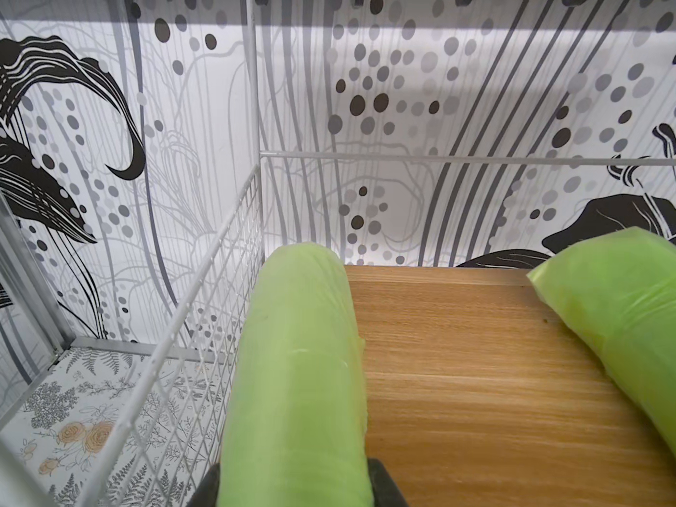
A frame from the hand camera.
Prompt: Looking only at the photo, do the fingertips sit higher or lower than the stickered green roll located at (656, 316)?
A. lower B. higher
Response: A. lower

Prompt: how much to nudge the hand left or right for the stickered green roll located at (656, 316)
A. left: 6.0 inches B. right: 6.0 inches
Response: B. right: 6.0 inches

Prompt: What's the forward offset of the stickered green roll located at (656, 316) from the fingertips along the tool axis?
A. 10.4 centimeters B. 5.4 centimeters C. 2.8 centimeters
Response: B. 5.4 centimeters

